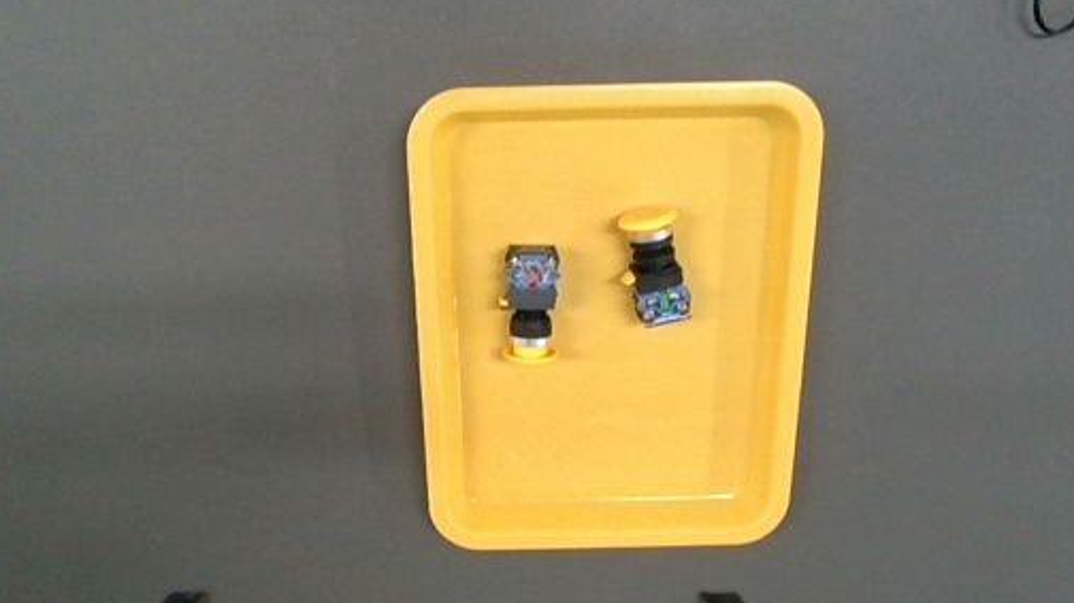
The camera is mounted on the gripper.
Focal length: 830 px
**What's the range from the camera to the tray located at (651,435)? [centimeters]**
61.9 centimeters, roughly.

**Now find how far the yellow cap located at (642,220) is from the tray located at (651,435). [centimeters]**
The distance is about 17.3 centimeters.

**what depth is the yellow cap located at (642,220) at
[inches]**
That's 21.1 inches.

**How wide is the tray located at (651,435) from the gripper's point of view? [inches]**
About 10.4 inches.

